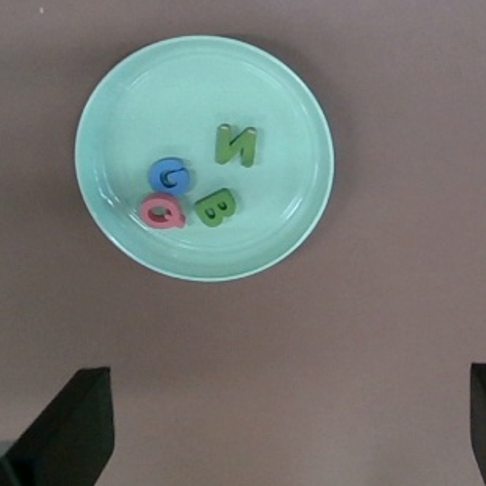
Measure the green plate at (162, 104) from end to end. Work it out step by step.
Actual size ≈ 19.7 cm
Edges: (76, 158), (333, 158)
Size in the image = 333 − 76 = 257 px
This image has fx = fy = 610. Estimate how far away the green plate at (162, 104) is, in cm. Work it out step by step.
Depth = focal length × actual size ÷ size in the image = 610 × 19.7 ÷ 257 = 46.8 cm
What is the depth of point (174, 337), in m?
0.534
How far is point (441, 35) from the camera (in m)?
0.477
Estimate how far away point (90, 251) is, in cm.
50.8
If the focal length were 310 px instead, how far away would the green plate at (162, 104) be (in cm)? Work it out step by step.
Depth = focal length × actual size ÷ size in the image = 310 × 19.7 ÷ 257 = 23.8 cm
